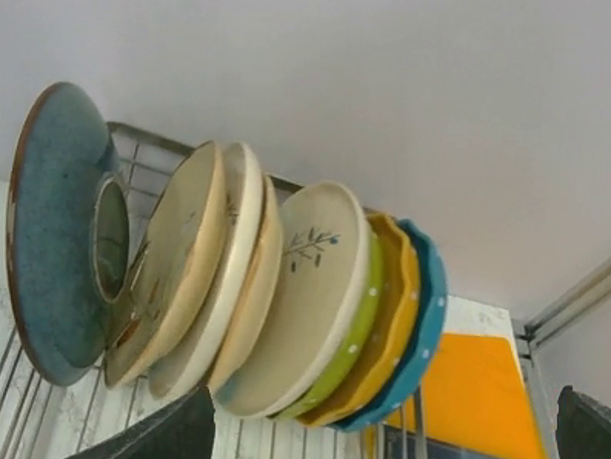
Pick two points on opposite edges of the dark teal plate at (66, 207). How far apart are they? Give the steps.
True size ≈ 19.4 cm
Edges: (67, 83), (67, 384)
Size in pixels = 384 - 83 = 301 px
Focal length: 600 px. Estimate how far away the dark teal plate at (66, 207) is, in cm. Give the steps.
Distance from the camera = focal length × true size / size in pixels = 600 × 19.4 / 301 = 38.7 cm
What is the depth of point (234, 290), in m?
0.385
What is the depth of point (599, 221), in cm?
66.6
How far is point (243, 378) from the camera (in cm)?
45.9
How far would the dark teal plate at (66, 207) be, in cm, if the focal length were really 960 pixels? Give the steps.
Distance from the camera = focal length × true size / size in pixels = 960 × 19.4 / 301 = 61.9 cm
